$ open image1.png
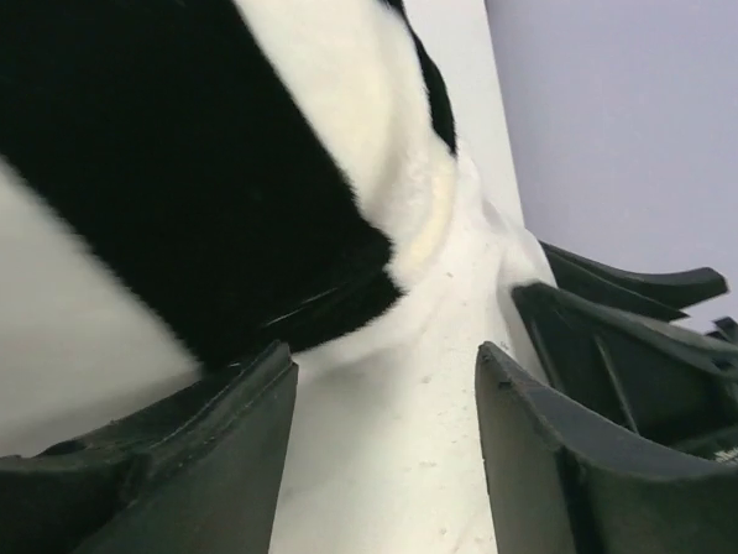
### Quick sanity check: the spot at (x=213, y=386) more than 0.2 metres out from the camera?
No

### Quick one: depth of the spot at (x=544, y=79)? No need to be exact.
The camera is 0.72 metres from the spot at (x=544, y=79).

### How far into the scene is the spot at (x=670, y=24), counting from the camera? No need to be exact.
Estimated at 0.62 metres.

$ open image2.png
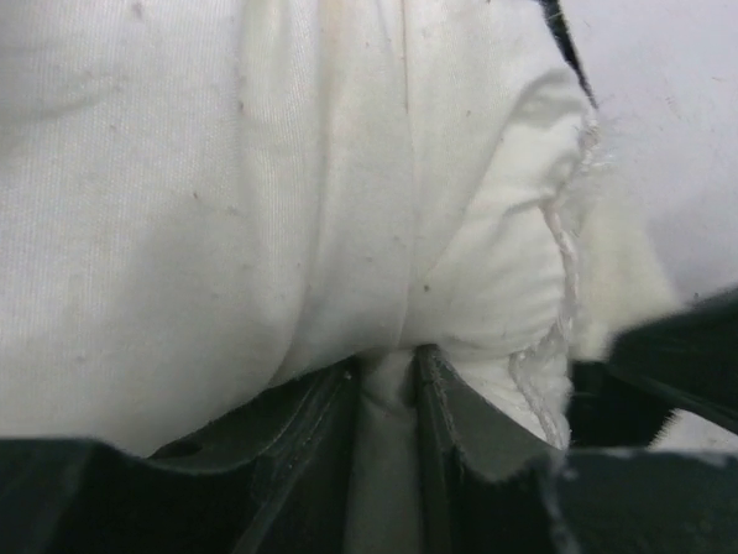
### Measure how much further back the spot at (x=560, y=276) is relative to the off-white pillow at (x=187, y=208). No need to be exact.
0.05 metres more distance.

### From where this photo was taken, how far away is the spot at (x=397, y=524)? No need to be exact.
I'd say 0.13 metres.

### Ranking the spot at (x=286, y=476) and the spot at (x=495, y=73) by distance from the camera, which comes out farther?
It's the spot at (x=495, y=73).

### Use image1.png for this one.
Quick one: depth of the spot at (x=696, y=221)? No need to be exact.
The camera is 0.63 metres from the spot at (x=696, y=221).

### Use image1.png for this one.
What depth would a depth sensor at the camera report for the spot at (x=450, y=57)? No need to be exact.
0.59 metres.

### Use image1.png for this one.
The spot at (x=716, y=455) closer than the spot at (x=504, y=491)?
No

